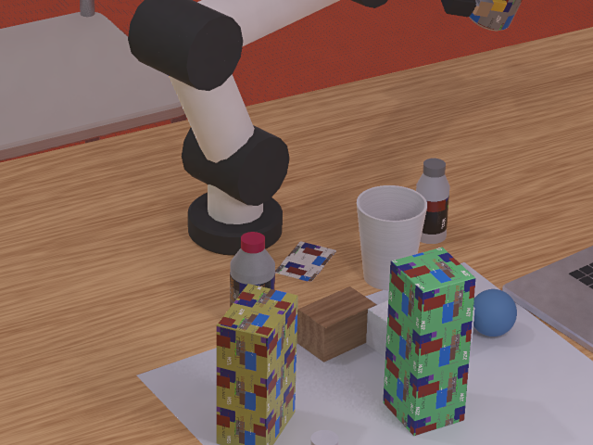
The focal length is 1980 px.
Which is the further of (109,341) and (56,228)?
(56,228)

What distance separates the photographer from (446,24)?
15.661 feet

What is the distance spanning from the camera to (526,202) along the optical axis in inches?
109.74

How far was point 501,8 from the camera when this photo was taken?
291.4 centimetres

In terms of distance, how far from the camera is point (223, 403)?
2270mm

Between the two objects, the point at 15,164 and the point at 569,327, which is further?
the point at 15,164

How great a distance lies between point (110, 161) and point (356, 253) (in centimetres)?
42.1

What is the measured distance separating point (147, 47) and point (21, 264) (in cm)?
36.4

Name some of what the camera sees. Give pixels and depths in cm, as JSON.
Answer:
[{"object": "box", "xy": [256, 367], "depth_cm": 222.5}]

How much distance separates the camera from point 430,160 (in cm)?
265.5

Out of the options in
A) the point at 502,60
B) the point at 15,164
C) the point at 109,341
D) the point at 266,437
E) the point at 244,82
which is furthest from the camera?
the point at 244,82

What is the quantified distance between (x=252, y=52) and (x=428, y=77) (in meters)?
1.557

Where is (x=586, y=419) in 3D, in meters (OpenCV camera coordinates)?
(0.345, 0.234, 2.359)

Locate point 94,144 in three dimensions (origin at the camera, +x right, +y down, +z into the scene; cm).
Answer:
(-29.5, -11.5, 290.5)

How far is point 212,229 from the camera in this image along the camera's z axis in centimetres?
264.2

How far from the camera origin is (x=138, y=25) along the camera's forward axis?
2.465 meters

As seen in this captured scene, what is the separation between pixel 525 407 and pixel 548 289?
245mm

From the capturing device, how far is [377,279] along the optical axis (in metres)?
2.581
